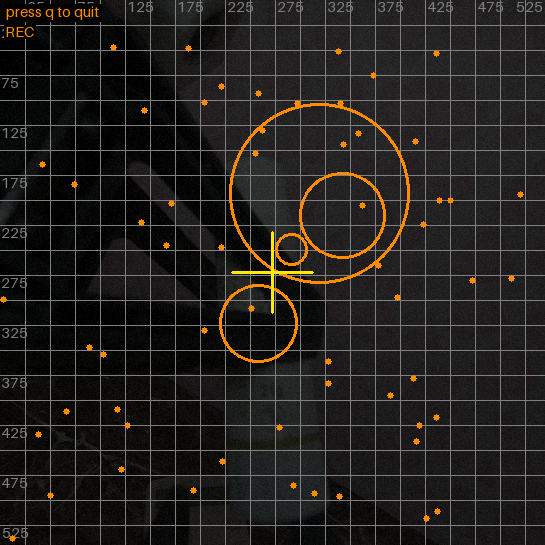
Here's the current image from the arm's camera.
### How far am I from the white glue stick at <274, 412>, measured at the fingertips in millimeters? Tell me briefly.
The distance from the fingertips to the white glue stick at <274, 412> is 25 millimeters.

